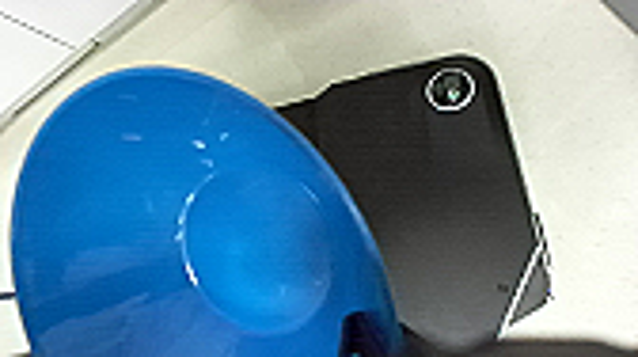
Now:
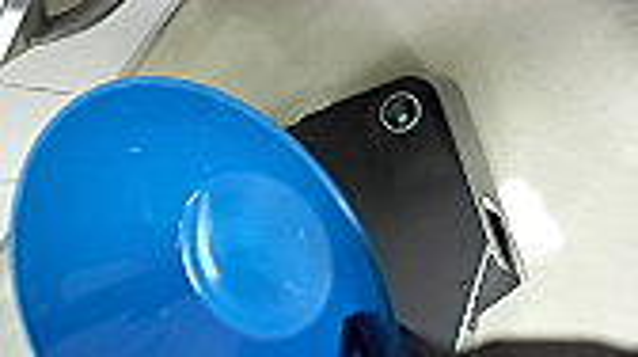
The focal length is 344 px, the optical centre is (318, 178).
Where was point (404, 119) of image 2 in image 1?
[456, 96]
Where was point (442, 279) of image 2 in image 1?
[479, 279]
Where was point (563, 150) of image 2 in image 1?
[578, 177]
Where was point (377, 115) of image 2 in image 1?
[423, 90]
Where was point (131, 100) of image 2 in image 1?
moved
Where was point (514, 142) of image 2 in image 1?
[529, 163]
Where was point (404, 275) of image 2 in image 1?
[432, 271]
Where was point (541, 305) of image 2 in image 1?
hidden
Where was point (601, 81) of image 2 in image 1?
[621, 115]
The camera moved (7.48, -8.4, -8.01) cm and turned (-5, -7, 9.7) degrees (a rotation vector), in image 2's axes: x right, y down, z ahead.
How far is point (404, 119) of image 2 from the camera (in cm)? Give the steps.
Same point in image 1: (456, 96)
Lens distortion: small
Corrected for the turn = (456, 96) rotated by (5, 7, -9.7) degrees = (492, 30)
Shift in y = 30 − 119 = -89 px
Pixels from centre = 30 − 178 = -148 px
Depth = (focal length × move down − pixels from centre × move ahead) / shift = (344 × (-8.4) − (-148) × (-8.01)) / (-89) = (-2889.6 − 1185.48) / (-89) = -4075.08 / (-89) = 45.8 cm
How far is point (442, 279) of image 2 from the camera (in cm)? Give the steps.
Same point in image 1: (479, 279)
Lens distortion: small
Corrected for the turn = (479, 279) rotated by (5, 7, -9.7) degrees = (543, 220)
Shift in x = 543 − 442 = 101 px
Pixels from centre = 543 − 318 = 225 px
Depth = (focal length × move right − pixels from centre × move ahead) / shift = (344 × 7.48 − 225 × (-8.01)) / 101 = (2573.12 − (-1802.25)) / 101 = 4375.37 / 101 = 43.3 cm
